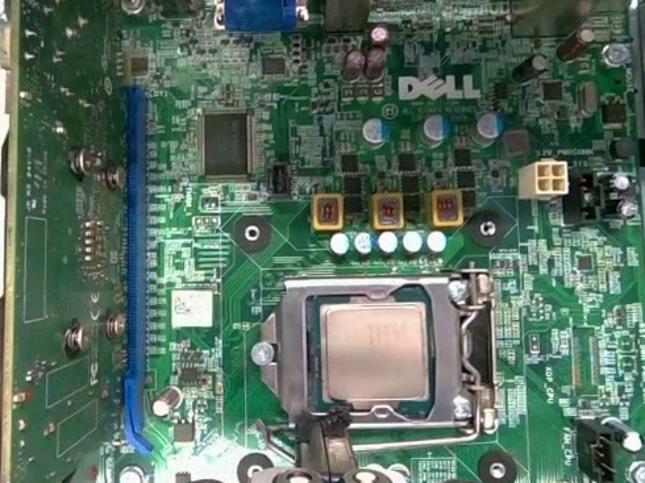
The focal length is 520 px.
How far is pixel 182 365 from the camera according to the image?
16.4cm

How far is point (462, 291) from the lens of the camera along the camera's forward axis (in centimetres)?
16.7

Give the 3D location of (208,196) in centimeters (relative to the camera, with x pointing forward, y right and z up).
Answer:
(16.6, -3.7, 1.4)

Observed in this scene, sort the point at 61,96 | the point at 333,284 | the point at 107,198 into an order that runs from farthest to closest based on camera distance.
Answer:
1. the point at 333,284
2. the point at 107,198
3. the point at 61,96

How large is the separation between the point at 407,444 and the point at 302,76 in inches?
4.77

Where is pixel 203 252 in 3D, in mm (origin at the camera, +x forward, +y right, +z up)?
(165, -38, -3)

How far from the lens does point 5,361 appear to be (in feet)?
0.302

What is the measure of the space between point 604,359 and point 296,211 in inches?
4.22

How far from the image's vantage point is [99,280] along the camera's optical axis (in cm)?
13.1

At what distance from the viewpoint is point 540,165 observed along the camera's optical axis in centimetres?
16.0

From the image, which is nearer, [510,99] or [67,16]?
[67,16]

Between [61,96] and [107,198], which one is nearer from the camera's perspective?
[61,96]

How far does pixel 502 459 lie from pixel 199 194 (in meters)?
0.126

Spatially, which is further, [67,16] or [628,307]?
[628,307]

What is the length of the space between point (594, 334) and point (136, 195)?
149mm

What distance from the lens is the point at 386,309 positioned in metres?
0.162

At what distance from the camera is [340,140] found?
0.169 meters

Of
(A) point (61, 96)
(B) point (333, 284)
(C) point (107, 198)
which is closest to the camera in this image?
(A) point (61, 96)

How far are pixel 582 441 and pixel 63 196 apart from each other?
16.3cm

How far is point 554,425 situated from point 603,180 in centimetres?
7.7

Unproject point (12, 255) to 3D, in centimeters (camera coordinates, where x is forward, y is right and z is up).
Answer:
(9.3, -5.8, -0.3)

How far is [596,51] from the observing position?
0.174m

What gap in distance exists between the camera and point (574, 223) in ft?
0.557
